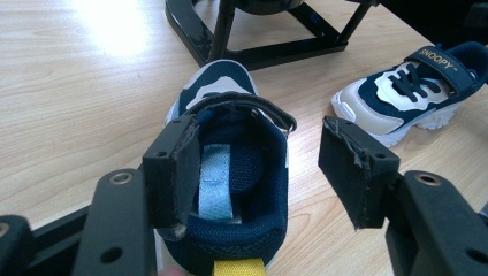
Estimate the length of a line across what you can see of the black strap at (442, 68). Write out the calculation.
Actual span ≈ 7.2 cm
Endpoints: (418, 51), (471, 89)
Span in pixels = √((471 - 418)² + (89 - 51)²) = 65 px
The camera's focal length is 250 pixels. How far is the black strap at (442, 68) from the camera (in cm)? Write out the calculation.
Distance = focal length × actual span / span in pixels = 250 × 7.2 / 65 = 27.7 cm
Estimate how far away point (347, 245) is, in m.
0.219
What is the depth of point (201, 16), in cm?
36.0
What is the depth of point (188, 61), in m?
0.299
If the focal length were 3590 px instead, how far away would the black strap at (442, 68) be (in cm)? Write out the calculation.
Distance = focal length × actual span / span in pixels = 3590 × 7.2 / 65 = 397.7 cm
